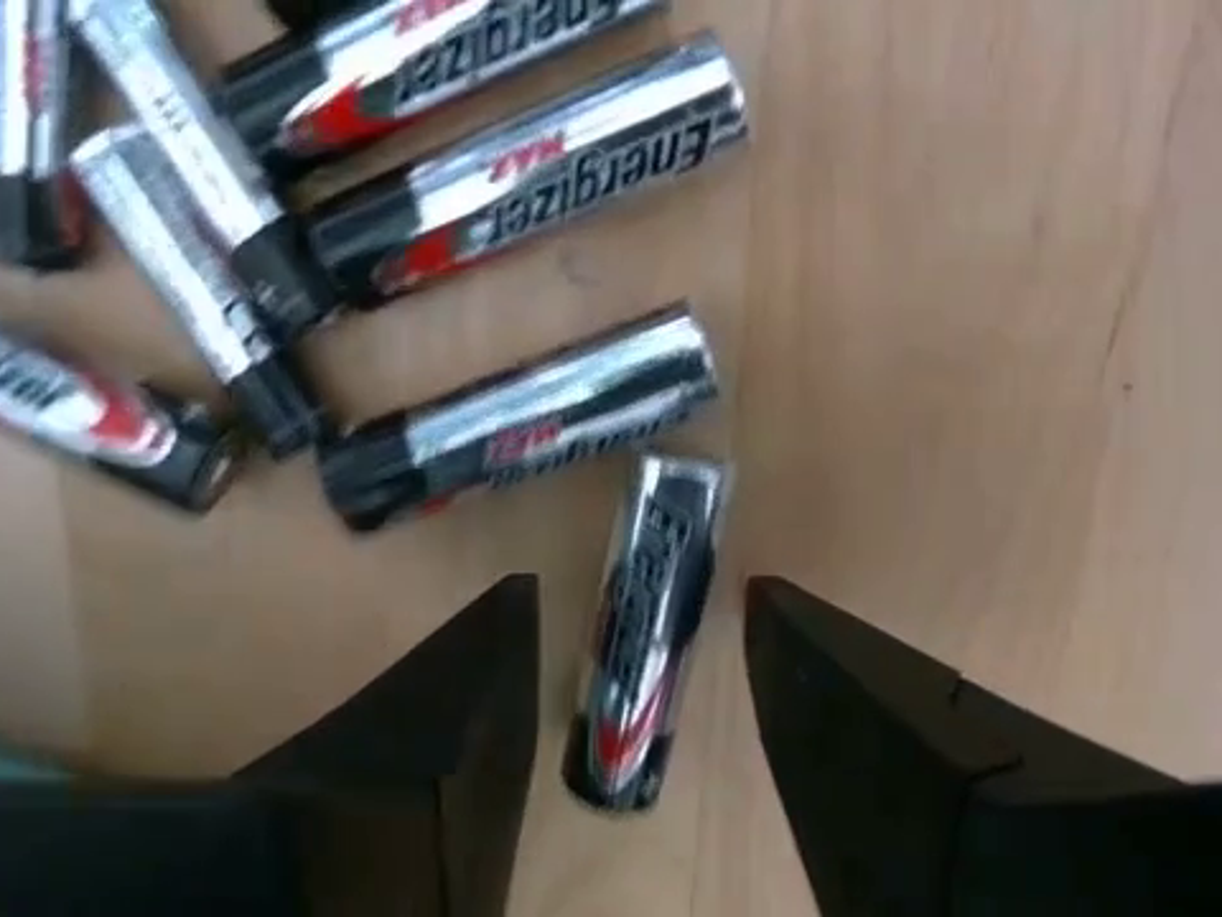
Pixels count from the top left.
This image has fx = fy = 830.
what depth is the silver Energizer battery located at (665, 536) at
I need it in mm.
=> 100 mm
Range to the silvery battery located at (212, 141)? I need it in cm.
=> 9.2 cm
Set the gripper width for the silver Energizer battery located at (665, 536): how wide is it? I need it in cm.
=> 1.2 cm
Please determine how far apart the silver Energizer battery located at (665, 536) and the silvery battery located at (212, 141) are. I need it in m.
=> 0.069 m
